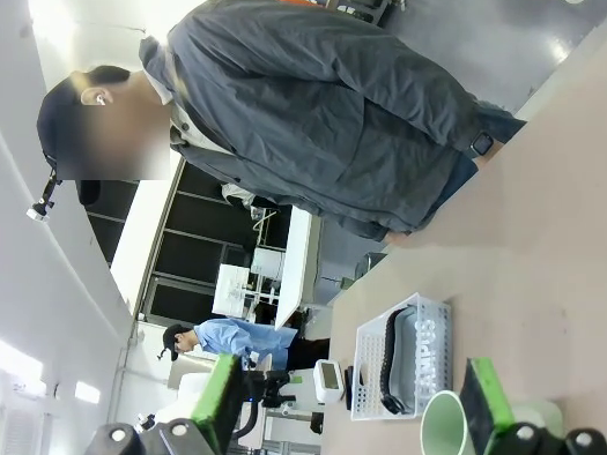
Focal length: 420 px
Which of the point at (383, 267) or the point at (465, 320) is the shorter distance from the camera?
Answer:
The point at (465, 320)
What distance is the point at (108, 269) from the camera at?
Answer:
448.6 cm
For this image, determine the depth of the point at (434, 7).
Answer:
306.7 cm
In three-dimensional space, how far apart are the point at (434, 7) and the point at (108, 269)?
Answer:
431.6 cm
130 cm: is the point at (9, 320) farther than that from the camera?
Answer:
Yes
Estimate the real-world distance between the point at (465, 320) and the point at (383, 267).
Answer:
41.8 cm
